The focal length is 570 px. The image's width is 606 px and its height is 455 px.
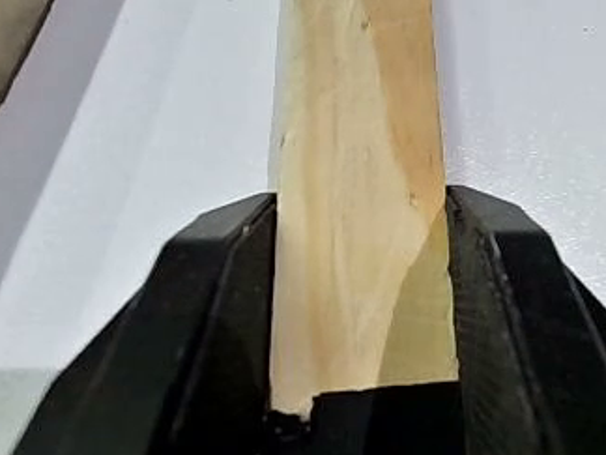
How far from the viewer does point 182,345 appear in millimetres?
64

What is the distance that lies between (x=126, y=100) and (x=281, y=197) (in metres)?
0.037

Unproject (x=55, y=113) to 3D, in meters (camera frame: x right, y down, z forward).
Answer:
(-0.046, -0.021, 0.108)

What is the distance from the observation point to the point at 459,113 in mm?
108

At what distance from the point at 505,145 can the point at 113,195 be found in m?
0.071

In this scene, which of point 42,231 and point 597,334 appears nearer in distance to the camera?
point 597,334

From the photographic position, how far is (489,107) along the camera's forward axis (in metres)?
0.106

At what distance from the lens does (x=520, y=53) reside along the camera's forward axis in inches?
4.30

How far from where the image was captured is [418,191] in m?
0.094

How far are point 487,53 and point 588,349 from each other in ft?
0.228

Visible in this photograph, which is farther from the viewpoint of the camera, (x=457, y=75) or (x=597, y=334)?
(x=457, y=75)

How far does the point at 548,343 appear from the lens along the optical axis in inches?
2.38

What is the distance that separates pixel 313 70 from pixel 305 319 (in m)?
0.046

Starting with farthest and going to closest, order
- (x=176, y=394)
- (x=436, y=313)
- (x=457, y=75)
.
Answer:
(x=457, y=75) → (x=436, y=313) → (x=176, y=394)

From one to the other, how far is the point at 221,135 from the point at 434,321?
51 millimetres

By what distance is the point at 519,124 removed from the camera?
0.341ft

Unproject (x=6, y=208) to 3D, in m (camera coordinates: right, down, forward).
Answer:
(-0.050, -0.004, 0.102)

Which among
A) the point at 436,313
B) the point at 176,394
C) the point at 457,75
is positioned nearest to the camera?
the point at 176,394

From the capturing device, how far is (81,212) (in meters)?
0.099

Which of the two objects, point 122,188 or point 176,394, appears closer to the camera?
point 176,394

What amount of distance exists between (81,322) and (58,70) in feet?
0.162

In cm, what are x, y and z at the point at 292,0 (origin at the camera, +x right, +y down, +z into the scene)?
(-0.2, -4.5, 10.9)

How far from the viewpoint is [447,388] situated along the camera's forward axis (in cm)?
8.4
